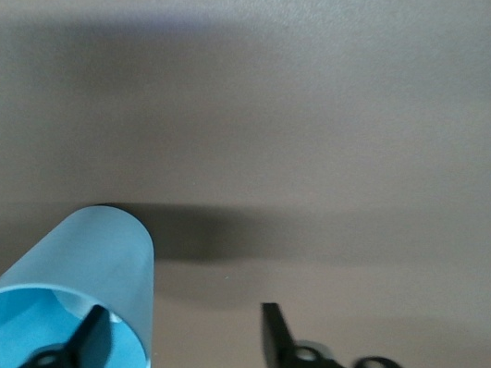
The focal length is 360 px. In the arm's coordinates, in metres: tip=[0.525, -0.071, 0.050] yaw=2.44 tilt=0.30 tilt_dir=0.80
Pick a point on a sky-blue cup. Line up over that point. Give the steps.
Sky-blue cup: pixel (95, 260)
Going straight down, the gripper lands at: (192, 248)
Gap right in the image: about -0.038 m
Gap up in the image: about 0.031 m, after correcting for the viewing angle (in raw pixels, the point is below the landing spot)
Image right, in the arm's axes = (cos(yaw), sin(yaw)) = (cos(2.44), sin(2.44)) = (-0.764, 0.645)
Image up, in the arm's axes = (-sin(yaw), cos(yaw)) = (-0.645, -0.764)
Move = gap right * image right + gap up * image up = -0.038 * (-0.764, 0.645) + 0.031 * (-0.645, -0.764) = (0.009, -0.048) m
New position = tip + move = (0.525, -0.071) + (0.009, -0.048) = (0.534, -0.119) m
Distance to move = sqrt(0.009^2 + (-0.048)^2) = 0.049 m
Already lined up (within 0.02 m)? 0.049 >= 0.02, so no
